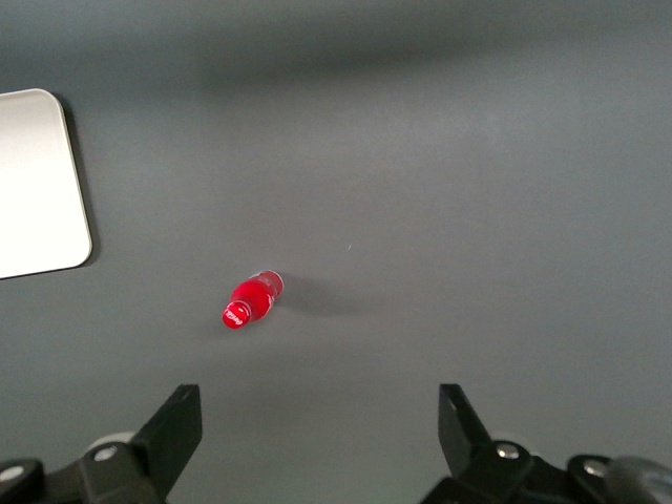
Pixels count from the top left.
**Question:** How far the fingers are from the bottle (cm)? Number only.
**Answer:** 35.1

